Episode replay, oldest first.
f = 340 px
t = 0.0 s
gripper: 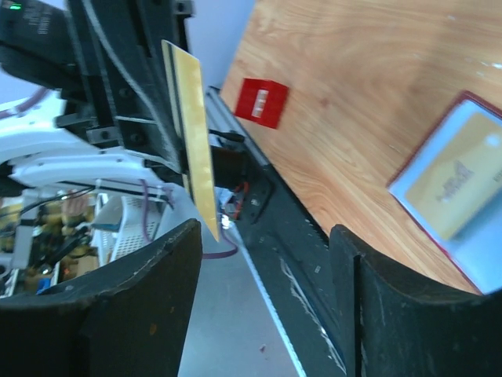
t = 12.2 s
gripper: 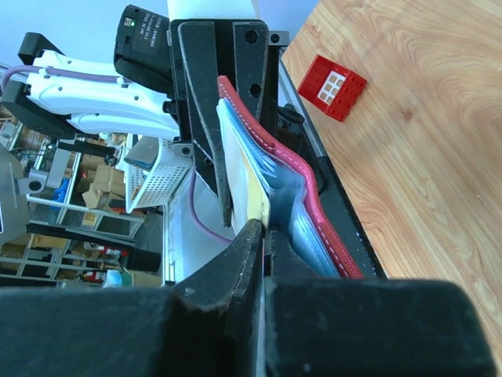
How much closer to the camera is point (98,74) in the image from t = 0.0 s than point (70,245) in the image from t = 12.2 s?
4.179 m.
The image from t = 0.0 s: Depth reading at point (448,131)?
About 0.251 m.
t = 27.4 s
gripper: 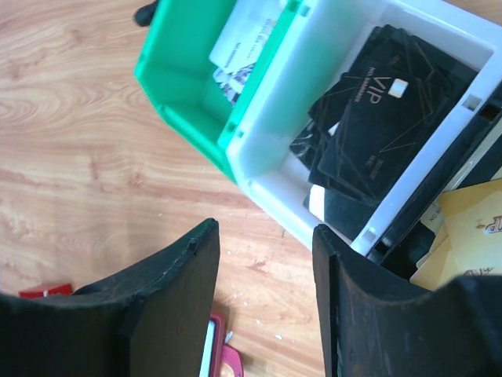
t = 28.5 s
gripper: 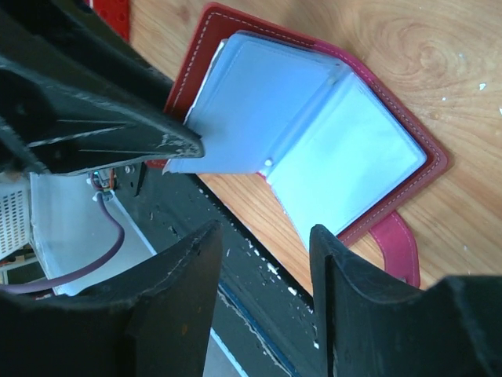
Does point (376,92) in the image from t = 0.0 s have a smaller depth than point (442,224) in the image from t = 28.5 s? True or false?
False.
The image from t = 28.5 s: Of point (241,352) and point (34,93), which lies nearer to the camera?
Point (34,93).
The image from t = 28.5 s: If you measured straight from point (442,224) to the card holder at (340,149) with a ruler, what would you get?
About 0.065 m.
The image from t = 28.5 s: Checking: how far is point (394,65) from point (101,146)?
About 0.155 m.
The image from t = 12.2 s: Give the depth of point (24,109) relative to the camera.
About 0.417 m.
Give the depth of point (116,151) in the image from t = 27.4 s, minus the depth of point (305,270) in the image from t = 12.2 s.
0.359 m.
